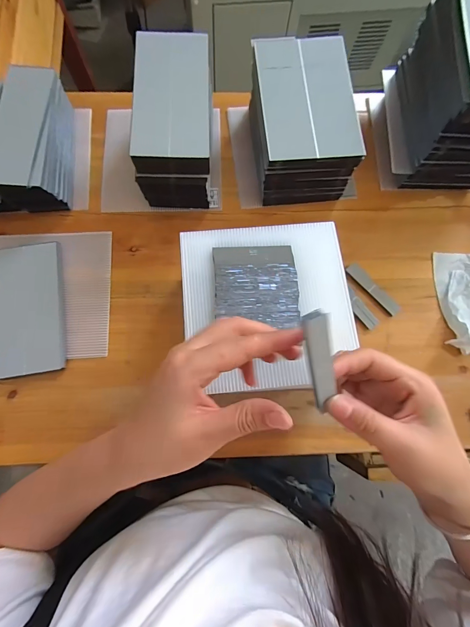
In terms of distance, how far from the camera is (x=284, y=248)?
31.8 cm

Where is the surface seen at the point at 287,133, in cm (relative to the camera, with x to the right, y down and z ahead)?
(5.7, -19.8, 34.0)

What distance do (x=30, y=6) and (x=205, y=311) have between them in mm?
757

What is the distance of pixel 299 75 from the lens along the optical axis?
13.85 inches

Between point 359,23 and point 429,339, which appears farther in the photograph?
point 359,23

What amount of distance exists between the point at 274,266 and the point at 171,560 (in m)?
0.255

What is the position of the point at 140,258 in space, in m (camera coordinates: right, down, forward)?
(-0.121, -0.071, 0.398)

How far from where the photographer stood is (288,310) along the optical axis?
0.299 m

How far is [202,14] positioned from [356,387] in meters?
1.026

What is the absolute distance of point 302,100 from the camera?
1.141 ft

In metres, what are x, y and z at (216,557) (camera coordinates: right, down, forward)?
(-0.015, 0.186, 0.247)

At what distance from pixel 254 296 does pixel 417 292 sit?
240 millimetres

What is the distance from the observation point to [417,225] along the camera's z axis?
42.4 cm

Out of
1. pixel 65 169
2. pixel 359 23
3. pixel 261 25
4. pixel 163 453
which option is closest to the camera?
pixel 163 453

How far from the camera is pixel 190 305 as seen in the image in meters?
0.296

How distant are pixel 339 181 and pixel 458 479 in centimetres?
31.9

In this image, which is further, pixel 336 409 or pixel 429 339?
pixel 429 339

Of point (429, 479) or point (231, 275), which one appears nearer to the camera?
point (429, 479)

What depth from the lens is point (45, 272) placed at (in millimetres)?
374

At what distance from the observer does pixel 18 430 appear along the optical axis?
35.0cm

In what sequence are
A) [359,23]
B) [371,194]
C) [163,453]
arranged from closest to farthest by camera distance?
[163,453] → [371,194] → [359,23]

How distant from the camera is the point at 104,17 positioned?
1442 millimetres

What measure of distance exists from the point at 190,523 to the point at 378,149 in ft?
1.670
